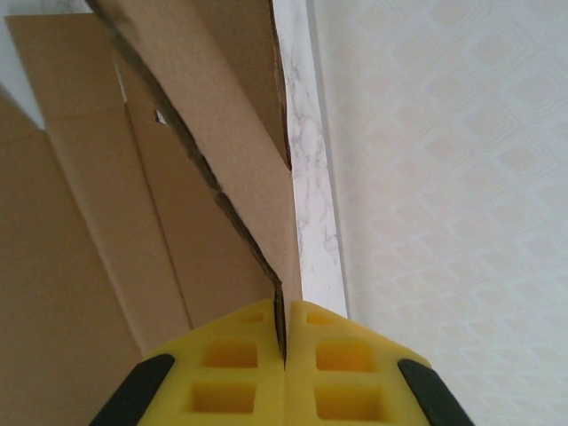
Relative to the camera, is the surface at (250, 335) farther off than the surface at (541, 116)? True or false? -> False.
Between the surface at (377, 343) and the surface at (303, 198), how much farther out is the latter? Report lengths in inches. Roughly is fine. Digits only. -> 13
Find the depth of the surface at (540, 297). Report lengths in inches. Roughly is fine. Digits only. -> 15
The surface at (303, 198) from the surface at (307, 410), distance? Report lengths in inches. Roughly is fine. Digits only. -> 14
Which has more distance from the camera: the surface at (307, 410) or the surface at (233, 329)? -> surface at (233, 329)
